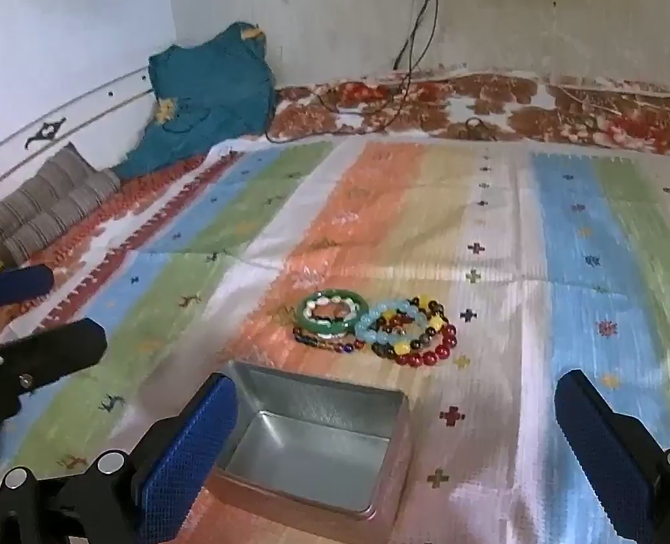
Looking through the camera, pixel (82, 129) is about 93.8 cm away.
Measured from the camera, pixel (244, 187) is 71.7 cm away.
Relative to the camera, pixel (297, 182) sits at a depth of 68.0 cm.
